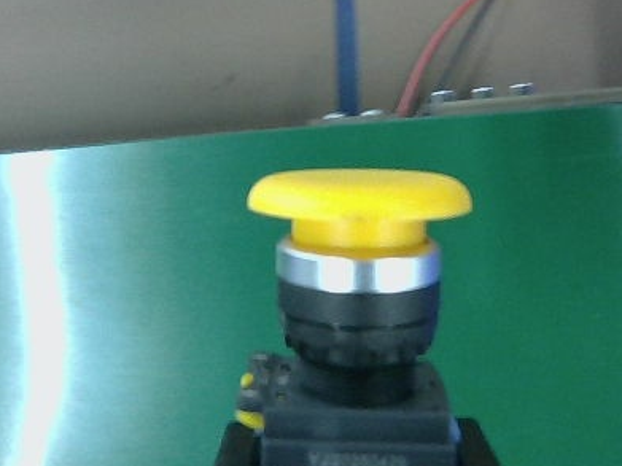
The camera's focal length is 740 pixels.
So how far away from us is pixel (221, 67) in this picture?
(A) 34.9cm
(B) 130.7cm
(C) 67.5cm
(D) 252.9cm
A
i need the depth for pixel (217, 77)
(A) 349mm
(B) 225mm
A
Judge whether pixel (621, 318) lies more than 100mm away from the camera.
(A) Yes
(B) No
A
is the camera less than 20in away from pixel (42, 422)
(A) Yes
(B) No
A
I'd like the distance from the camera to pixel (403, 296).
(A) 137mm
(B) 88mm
A
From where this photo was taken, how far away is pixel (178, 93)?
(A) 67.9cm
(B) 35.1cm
B
